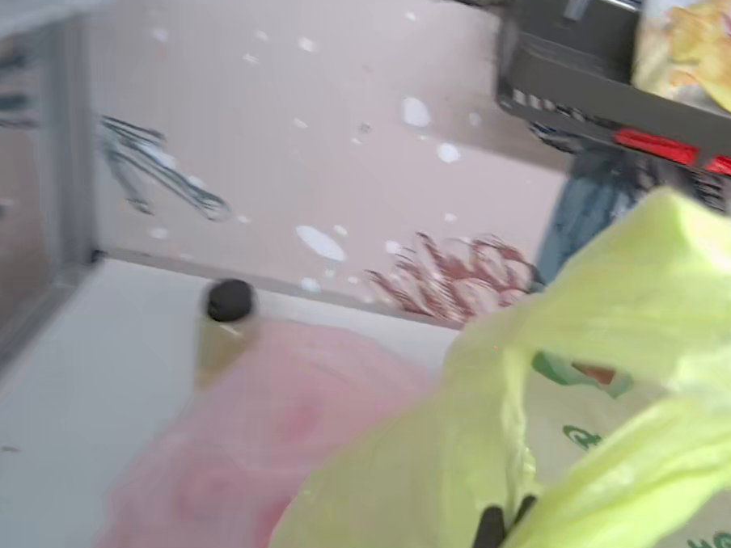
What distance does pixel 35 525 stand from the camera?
49.0 cm

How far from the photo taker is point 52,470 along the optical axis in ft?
1.715

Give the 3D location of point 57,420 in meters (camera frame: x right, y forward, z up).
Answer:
(-0.248, 0.557, -0.112)

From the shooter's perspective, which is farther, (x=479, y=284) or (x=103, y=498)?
(x=479, y=284)

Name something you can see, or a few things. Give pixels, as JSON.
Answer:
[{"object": "pink bag", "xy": [248, 433]}]

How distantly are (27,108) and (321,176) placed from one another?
283 mm

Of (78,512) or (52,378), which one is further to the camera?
(52,378)

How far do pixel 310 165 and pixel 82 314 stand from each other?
0.268 meters

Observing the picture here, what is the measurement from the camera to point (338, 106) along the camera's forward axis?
2.084 ft

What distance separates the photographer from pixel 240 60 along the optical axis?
621mm

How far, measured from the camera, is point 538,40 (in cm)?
50.1

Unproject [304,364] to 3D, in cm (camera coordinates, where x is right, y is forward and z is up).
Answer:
(-4.8, 54.0, -7.5)

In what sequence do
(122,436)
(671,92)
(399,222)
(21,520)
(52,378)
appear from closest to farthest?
(671,92)
(21,520)
(122,436)
(52,378)
(399,222)

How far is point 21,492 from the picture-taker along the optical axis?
0.507 meters

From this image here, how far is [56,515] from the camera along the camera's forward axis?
1.627 ft

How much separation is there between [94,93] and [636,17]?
577mm

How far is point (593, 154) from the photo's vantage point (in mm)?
622

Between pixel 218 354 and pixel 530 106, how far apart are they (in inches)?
13.79
